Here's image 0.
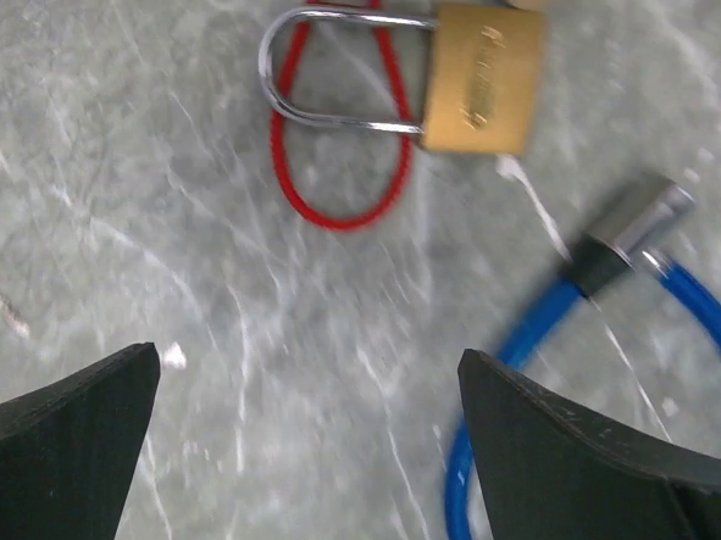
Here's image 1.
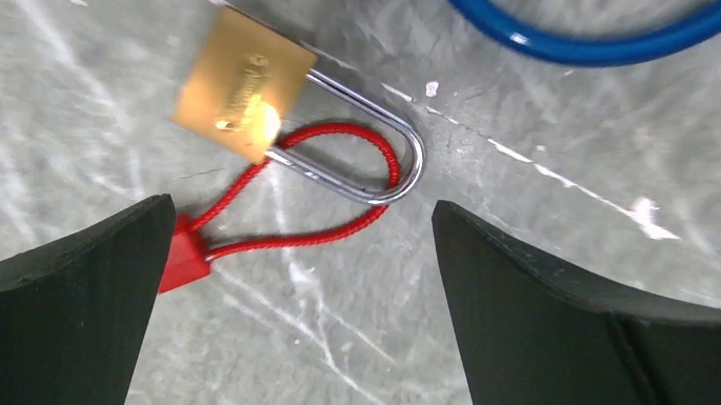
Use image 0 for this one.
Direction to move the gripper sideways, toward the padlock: right.
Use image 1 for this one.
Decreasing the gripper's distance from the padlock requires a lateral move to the left.
